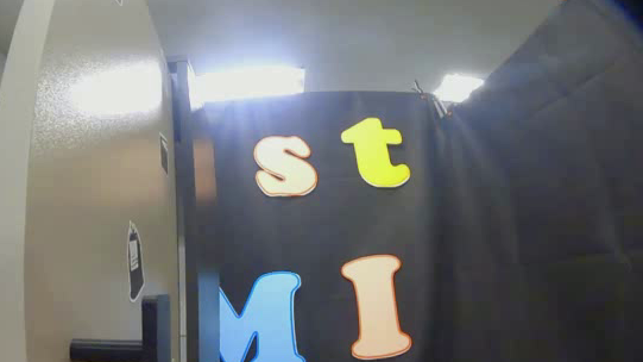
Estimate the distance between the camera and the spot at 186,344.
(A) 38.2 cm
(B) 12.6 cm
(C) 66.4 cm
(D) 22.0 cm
A
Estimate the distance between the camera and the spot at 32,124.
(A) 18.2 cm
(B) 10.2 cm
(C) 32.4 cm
B
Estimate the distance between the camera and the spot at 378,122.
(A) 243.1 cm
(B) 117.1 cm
B
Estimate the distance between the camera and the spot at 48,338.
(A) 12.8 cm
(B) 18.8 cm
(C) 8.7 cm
C
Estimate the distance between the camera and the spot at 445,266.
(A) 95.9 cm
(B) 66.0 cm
A
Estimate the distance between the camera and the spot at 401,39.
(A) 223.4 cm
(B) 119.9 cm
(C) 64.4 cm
A
